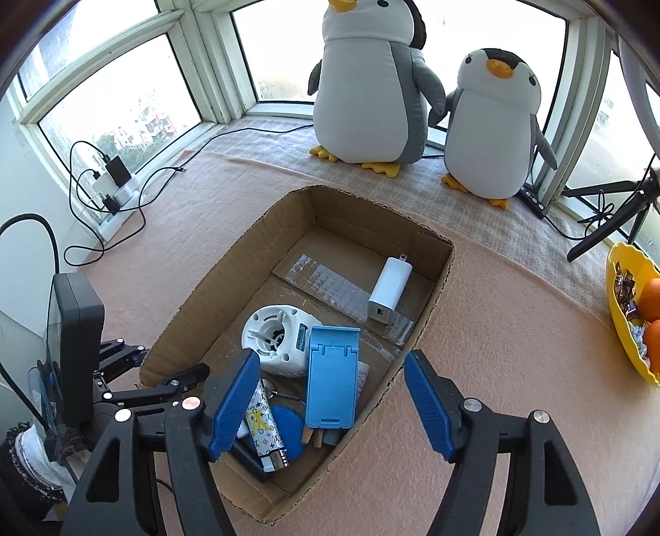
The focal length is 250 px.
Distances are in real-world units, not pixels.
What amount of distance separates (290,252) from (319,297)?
0.066 meters

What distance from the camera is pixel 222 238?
317 millimetres

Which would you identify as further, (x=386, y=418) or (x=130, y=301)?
(x=130, y=301)

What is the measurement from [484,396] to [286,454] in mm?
178

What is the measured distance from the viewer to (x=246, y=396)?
0.295ft

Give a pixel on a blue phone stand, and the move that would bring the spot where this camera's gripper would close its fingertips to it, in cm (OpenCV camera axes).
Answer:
(332, 377), offset (0.0, 3.0, 4.9)

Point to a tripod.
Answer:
(613, 222)

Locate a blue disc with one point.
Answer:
(293, 429)

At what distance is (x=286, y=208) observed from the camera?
0.252 meters

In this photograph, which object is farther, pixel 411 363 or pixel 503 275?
pixel 503 275

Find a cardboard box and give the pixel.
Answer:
(433, 289)

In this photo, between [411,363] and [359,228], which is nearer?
[411,363]

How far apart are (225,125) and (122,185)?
300mm

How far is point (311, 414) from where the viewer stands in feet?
0.555

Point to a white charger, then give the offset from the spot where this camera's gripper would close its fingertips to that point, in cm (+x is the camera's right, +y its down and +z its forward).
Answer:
(390, 295), offset (4.6, -2.9, 7.0)

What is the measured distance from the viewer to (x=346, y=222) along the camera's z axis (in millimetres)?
267

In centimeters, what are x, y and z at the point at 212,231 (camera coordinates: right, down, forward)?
(-16.8, -7.7, 32.7)

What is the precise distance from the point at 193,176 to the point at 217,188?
104mm

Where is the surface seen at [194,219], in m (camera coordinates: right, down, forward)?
(-0.213, -0.103, 0.347)

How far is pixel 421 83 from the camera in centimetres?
23.2

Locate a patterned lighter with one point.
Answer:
(266,429)

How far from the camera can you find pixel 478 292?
0.236 meters

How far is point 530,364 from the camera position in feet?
0.625
